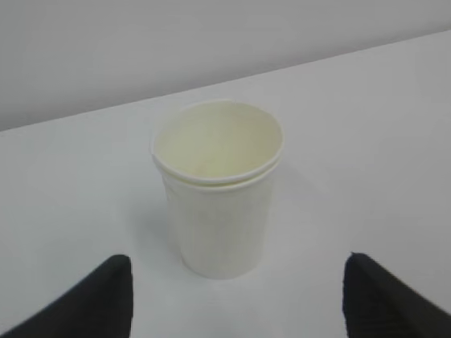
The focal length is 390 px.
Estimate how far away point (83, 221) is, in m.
0.278
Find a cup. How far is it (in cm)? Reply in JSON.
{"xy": [216, 152], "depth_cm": 24.1}
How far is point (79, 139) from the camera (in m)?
0.359
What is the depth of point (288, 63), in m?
0.510
